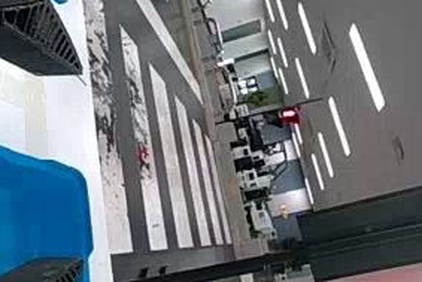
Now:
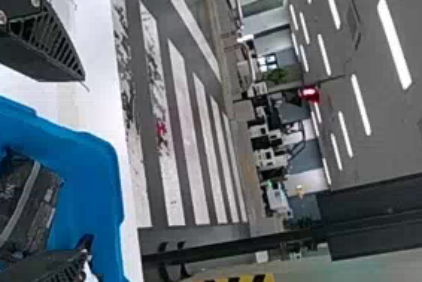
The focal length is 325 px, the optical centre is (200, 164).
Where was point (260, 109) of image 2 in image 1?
[242, 131]
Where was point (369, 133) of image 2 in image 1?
[347, 154]
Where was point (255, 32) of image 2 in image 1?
[236, 56]
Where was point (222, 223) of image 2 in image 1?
[206, 245]
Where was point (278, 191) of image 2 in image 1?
[262, 212]
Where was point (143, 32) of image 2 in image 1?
[124, 56]
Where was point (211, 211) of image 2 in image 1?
[194, 233]
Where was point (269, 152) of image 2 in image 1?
[252, 173]
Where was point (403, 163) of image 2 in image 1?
[381, 182]
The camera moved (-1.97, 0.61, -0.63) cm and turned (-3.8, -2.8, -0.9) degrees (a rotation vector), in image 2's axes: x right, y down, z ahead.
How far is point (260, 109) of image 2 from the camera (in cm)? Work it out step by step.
Match in image 1: (242, 131)
Lens distortion: small
Without the rotation = (242, 131) rotated by (3.8, 2.8, 0.9) degrees = (259, 110)
Disparity in x = 259 - 260 = -1 px, too small to triangulate
Estimated depth ≈ 978.3 cm
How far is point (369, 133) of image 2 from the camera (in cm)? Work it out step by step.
Match in image 1: (347, 154)
Lens distortion: small
Without the rotation = (347, 154) rotated by (3.8, 2.8, 0.9) degrees = (368, 134)
Disparity in x = 368 - 369 = -1 px, too small to triangulate
Estimated depth ≈ 630.1 cm
